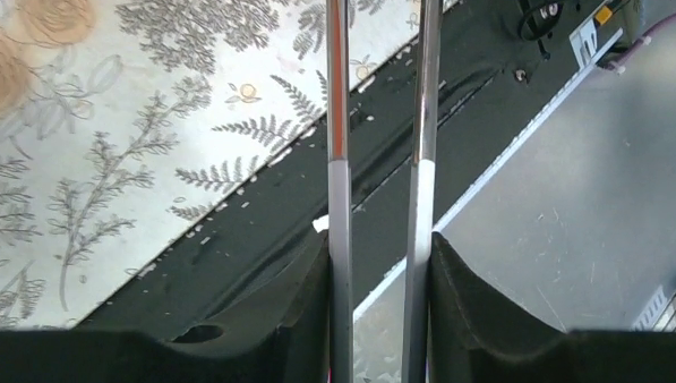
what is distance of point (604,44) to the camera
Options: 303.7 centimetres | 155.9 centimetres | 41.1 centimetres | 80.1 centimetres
41.1 centimetres

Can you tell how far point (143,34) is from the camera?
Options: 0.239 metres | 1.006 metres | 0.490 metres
0.239 metres

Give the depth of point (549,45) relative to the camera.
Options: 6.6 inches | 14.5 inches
14.5 inches

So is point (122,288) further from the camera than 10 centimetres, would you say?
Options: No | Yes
Yes

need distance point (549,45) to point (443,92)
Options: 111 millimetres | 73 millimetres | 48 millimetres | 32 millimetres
111 millimetres

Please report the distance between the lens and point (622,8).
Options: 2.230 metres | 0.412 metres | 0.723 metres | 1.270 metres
0.412 metres

